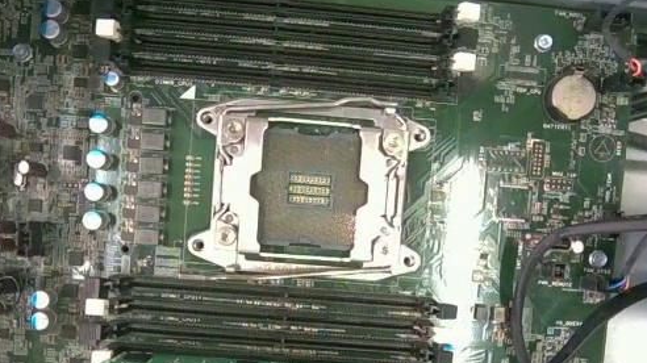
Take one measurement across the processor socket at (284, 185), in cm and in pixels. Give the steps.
Real size: about 8.3 cm
Opposite edges: (214, 183), (403, 190)
Size in the image = sqrt((403 - 214)^2 + (190 - 183)^2) = 189 px
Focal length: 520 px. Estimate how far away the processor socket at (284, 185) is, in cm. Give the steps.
Depth = focal length * real size / size in the image = 520 * 8.3 / 189 = 22.8 cm
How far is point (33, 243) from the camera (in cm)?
22.1
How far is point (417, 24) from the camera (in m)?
0.225
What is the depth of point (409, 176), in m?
0.232
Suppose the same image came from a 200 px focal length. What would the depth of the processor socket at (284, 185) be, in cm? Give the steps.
Depth = focal length * real size / size in the image = 200 * 8.3 / 189 = 8.8 cm
